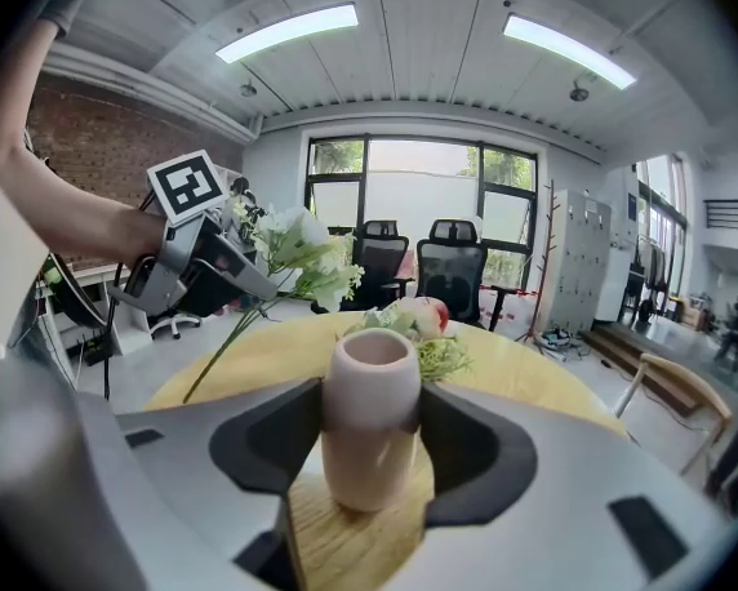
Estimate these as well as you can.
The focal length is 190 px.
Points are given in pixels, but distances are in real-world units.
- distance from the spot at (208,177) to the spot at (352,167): 3.04 metres
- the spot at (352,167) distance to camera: 2.60 metres
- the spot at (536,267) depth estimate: 2.28 metres
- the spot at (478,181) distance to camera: 2.31 metres
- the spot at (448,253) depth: 1.35 metres
